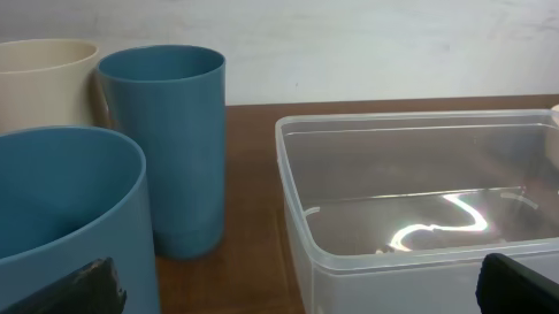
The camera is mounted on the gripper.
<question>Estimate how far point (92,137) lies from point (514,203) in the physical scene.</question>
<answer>42.3 cm</answer>
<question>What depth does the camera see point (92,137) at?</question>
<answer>18.6 cm</answer>
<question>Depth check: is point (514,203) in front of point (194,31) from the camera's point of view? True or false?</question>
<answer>true</answer>
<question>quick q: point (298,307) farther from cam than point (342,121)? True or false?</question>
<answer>false</answer>
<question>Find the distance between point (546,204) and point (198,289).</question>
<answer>37.8 cm</answer>
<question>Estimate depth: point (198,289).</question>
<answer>30.8 cm</answer>
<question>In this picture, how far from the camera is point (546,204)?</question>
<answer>39.8 cm</answer>
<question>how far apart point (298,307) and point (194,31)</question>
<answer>42.9 cm</answer>
